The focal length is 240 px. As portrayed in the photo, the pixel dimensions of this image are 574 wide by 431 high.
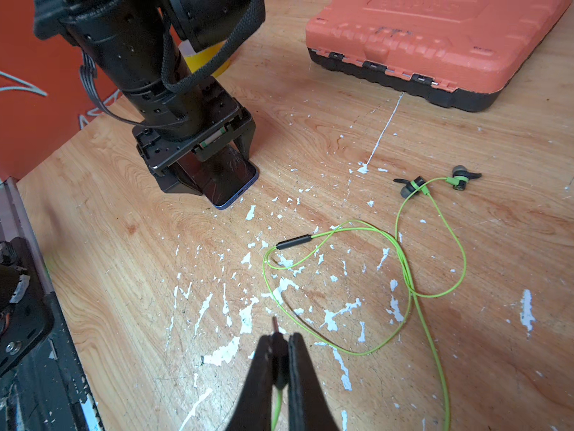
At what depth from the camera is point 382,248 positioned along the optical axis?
0.764 feet

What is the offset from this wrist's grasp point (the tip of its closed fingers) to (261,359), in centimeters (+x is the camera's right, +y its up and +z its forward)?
(-0.7, 0.5, -1.7)

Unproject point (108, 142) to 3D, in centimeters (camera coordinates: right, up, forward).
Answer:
(-35.0, 13.3, 46.1)

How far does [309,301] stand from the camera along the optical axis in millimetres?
226

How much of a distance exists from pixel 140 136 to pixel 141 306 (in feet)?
0.58

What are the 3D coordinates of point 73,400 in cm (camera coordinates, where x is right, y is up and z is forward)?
(-21.5, -17.3, 24.1)

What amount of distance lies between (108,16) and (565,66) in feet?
1.48

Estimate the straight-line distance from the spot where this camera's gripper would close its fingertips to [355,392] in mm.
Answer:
130

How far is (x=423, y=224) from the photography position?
0.23m

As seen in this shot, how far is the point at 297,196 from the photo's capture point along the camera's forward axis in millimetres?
286

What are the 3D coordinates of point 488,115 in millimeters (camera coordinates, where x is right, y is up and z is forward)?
(226, 105, 273)

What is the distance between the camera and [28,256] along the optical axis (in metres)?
0.35

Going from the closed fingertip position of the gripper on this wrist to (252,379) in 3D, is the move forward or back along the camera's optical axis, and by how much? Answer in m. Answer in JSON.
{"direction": "back", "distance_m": 0.024}

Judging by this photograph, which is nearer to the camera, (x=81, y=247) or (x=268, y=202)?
(x=268, y=202)

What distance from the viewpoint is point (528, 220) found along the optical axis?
0.21 m

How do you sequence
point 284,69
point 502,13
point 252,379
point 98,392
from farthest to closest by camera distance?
point 284,69
point 502,13
point 98,392
point 252,379

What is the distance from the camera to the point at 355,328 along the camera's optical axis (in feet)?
0.68

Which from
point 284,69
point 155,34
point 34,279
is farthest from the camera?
point 284,69

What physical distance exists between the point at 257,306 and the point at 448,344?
0.524ft

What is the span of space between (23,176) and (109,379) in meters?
0.52

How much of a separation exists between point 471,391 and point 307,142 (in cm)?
27.4

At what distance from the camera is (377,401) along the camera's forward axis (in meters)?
0.18

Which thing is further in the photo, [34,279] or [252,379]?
[34,279]

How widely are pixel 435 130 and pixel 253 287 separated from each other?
0.863ft

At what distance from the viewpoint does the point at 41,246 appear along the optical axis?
36.3 cm

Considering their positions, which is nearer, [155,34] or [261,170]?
[155,34]

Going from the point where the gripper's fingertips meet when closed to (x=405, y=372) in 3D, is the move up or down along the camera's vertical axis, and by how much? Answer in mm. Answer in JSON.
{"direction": "down", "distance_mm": 61}
